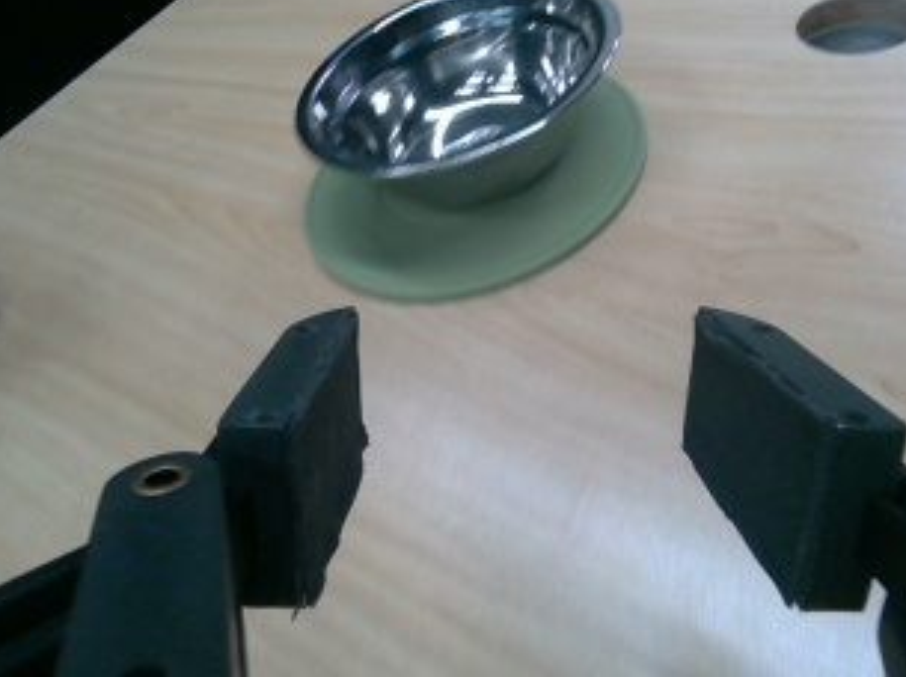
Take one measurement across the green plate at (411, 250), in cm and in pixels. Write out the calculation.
Real size: about 14.8 cm
Opposite edges: (315, 258), (646, 153)
Size in pixels = sqrt((646 - 315)^2 + (258 - 153)^2) = 347 px
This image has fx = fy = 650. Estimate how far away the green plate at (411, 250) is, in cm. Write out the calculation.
Distance from the camera = focal length * real size / size in pixels = 650 * 14.8 / 347 = 27.7 cm
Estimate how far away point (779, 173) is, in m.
0.24
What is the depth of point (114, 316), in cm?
31.2
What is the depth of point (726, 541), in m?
0.17
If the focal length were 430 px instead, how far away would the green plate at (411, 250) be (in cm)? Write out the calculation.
Distance from the camera = focal length * real size / size in pixels = 430 * 14.8 / 347 = 18.3 cm
